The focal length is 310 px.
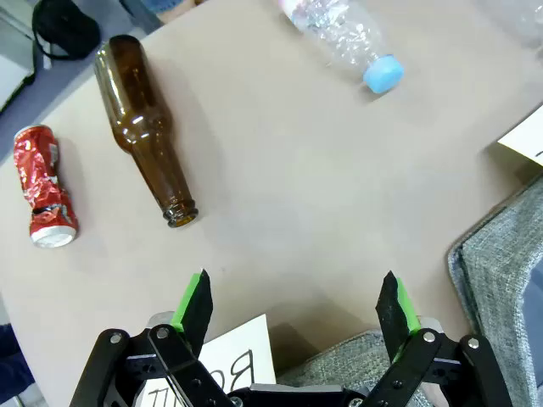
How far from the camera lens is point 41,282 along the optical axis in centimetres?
21.9

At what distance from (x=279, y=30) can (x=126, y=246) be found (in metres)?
0.22

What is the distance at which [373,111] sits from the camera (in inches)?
8.76

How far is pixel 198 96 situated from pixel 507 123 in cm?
28.0

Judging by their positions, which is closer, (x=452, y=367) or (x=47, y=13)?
(x=452, y=367)

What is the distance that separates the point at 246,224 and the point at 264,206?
1.8 cm

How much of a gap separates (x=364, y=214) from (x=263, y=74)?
133mm

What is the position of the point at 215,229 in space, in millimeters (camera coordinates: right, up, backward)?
(-35, -14, -217)

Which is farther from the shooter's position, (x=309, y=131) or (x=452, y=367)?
(x=309, y=131)

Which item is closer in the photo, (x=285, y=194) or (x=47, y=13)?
(x=285, y=194)

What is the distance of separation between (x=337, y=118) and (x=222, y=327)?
7.06 inches

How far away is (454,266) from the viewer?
0.20 meters

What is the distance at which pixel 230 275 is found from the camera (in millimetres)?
215

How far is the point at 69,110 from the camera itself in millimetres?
241

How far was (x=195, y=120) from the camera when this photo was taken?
0.738 feet

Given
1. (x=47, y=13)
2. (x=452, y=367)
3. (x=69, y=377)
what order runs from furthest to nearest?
(x=47, y=13) → (x=69, y=377) → (x=452, y=367)

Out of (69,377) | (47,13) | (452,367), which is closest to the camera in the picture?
(452,367)

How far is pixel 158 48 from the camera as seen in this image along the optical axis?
23.5cm

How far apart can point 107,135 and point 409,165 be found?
0.25 metres

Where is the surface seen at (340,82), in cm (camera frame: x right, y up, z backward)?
(6.0, 10.1, -22.4)

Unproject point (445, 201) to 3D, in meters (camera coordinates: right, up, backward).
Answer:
(0.145, 0.007, -0.217)

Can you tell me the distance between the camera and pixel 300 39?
228 mm

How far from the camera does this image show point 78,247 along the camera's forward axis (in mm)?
223
